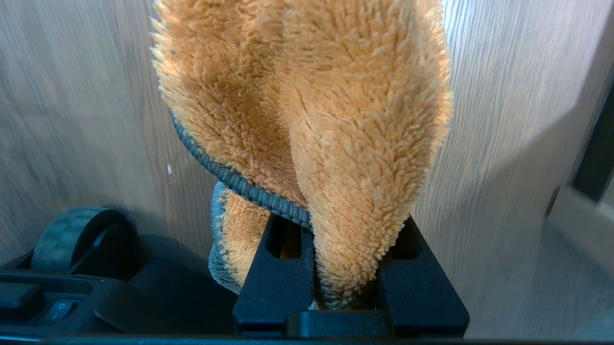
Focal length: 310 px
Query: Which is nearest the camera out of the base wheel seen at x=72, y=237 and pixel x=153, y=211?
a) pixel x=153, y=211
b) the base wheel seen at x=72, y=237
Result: b
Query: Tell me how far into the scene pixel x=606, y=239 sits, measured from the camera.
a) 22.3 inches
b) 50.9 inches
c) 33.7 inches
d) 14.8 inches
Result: d
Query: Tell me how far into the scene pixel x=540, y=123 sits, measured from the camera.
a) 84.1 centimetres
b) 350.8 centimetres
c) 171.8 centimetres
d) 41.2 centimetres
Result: d
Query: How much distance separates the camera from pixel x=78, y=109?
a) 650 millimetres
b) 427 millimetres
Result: b
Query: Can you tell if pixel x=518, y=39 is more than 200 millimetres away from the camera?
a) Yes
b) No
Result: a
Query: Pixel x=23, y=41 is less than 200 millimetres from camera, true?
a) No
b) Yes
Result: a
